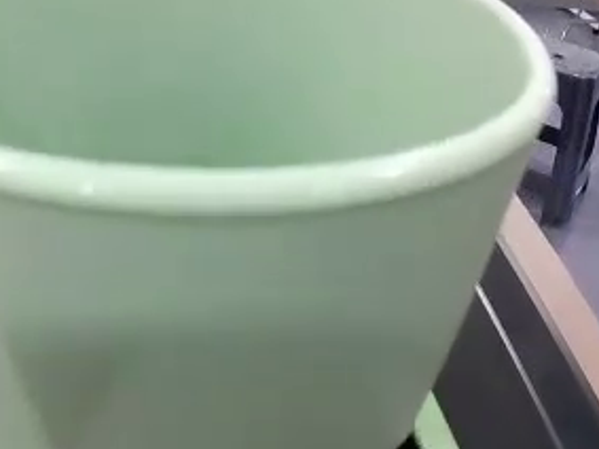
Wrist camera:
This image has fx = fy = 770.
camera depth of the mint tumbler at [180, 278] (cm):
5.6
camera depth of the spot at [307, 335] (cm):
6.3
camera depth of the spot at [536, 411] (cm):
25.4
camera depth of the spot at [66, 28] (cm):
11.8
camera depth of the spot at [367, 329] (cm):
6.6
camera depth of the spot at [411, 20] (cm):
10.7
